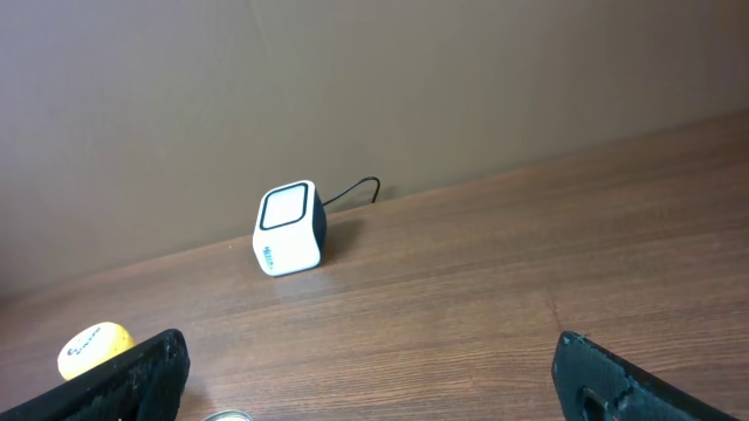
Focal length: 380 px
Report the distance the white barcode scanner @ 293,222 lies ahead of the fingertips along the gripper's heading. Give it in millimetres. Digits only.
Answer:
386
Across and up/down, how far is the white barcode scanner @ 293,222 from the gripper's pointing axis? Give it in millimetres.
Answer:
108 to the left; 158 down
